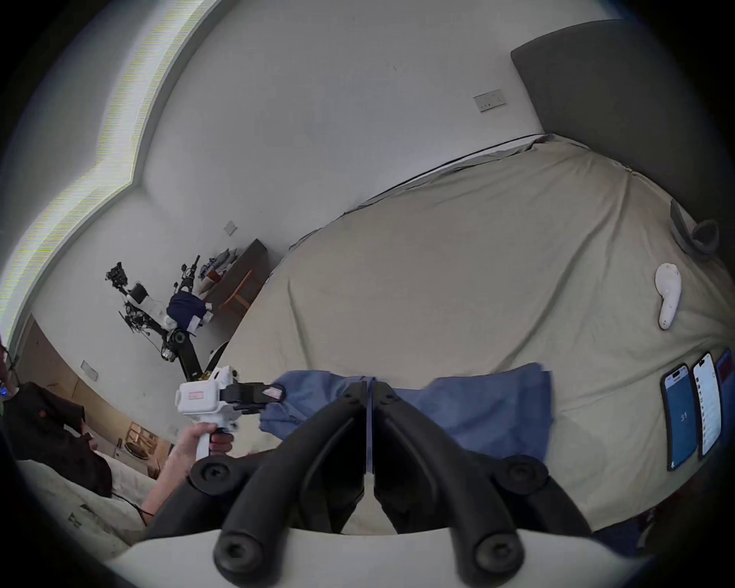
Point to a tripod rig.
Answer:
[160,317]

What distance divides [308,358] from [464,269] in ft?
1.532

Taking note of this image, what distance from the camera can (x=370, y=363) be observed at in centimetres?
44.8

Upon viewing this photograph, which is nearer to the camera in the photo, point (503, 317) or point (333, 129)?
point (503, 317)

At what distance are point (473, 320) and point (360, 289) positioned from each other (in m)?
0.372

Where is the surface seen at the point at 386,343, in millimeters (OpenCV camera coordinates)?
(41, 106, 463)

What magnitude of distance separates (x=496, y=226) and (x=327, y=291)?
0.595 metres

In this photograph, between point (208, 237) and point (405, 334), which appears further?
point (208, 237)

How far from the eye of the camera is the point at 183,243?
1897mm

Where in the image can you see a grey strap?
[694,234]

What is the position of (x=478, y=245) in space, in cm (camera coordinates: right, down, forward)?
(28.0, -12.4, 49.4)

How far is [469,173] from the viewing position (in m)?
0.802

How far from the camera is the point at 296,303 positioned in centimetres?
87.1

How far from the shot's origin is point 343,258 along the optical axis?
908mm

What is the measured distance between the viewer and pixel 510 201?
0.521 meters

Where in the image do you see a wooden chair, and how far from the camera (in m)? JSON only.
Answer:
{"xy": [241, 295], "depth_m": 1.517}

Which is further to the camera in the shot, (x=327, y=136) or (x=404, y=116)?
(x=327, y=136)

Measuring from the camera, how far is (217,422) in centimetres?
28.1

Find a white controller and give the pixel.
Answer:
[667, 295]

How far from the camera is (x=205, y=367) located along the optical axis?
172.3 cm

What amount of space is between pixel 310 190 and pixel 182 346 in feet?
5.002
